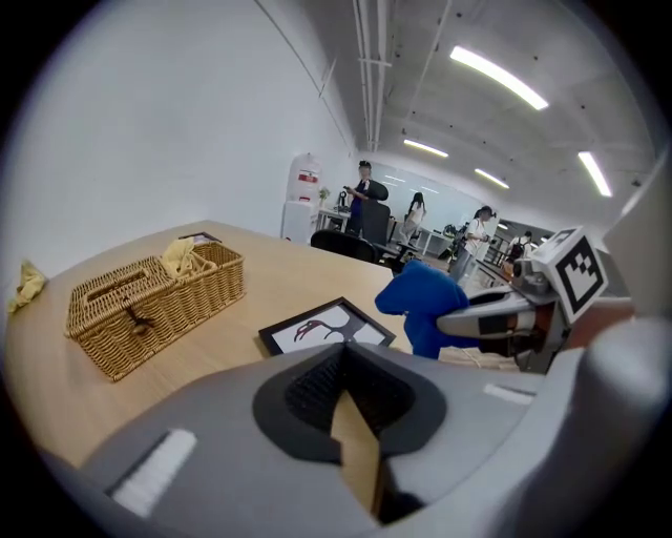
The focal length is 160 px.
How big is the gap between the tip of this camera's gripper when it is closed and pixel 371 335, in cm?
18.8

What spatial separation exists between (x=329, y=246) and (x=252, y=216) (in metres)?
0.685

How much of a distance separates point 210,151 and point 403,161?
4857 millimetres

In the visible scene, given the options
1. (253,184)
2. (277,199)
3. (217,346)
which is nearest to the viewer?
(217,346)

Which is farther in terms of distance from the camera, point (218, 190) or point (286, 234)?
point (286, 234)

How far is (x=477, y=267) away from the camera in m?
1.718

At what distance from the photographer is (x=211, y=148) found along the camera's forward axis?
1.907 ft

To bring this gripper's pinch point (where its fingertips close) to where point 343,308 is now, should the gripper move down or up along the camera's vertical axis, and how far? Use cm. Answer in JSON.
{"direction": "down", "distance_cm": 3.2}

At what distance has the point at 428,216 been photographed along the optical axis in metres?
4.238

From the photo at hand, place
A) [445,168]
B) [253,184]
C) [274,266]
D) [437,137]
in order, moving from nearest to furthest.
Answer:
[274,266]
[253,184]
[437,137]
[445,168]

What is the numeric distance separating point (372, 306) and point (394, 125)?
5089 mm

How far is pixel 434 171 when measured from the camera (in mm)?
3755

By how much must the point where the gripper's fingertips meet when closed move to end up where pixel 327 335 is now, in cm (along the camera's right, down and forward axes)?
(-2.5, 6.2, 15.1)

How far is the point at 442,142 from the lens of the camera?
3.173 m

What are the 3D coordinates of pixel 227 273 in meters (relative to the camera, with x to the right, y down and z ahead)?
(-0.198, 0.008, 0.253)

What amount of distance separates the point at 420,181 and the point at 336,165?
9.103 ft

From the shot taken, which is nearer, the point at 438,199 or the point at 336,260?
the point at 336,260

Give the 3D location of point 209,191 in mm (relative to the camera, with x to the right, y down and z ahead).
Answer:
(-709, -431, 690)

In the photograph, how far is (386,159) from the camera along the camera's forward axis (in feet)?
12.879

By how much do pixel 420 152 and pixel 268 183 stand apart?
462.9 centimetres

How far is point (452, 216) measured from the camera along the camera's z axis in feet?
13.398

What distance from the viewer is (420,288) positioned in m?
0.168

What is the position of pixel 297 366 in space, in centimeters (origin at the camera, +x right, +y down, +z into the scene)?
(-2.1, 5.1, 7.5)

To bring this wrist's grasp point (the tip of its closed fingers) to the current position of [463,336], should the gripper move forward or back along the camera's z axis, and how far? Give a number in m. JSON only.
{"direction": "forward", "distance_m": 0.032}

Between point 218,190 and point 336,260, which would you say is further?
point 218,190

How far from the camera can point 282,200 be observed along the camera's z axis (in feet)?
4.871

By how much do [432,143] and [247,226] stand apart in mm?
5055
